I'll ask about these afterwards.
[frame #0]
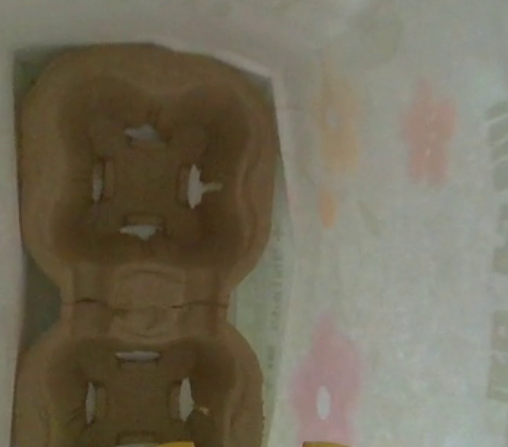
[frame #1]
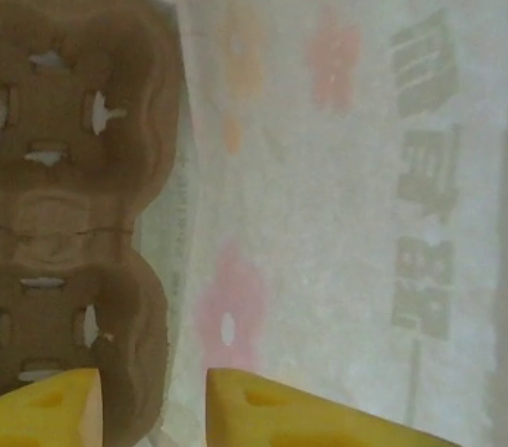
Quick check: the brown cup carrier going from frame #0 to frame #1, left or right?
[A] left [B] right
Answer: A
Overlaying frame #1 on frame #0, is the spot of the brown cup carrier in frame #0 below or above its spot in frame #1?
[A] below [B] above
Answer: A
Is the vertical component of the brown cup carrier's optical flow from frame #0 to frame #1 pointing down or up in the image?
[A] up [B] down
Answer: A
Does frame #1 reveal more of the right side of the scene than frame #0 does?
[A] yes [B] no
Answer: A
